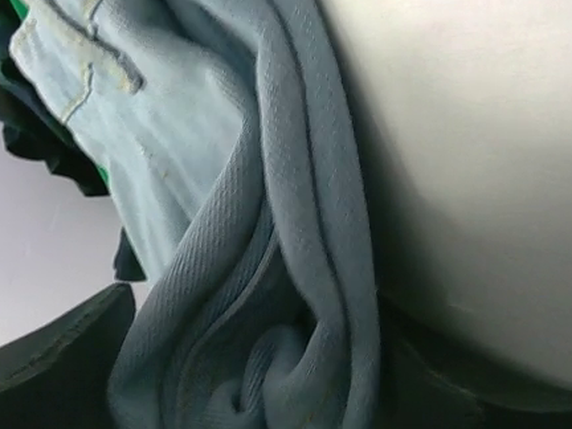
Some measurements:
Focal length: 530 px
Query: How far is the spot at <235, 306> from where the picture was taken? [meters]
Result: around 0.10 m
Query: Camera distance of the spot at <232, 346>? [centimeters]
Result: around 11 cm
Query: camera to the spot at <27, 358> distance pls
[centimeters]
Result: around 9 cm
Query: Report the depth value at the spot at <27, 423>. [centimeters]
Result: around 8 cm
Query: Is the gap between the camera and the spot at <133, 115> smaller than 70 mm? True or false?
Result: false
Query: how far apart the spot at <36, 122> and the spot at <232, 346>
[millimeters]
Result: around 539 mm
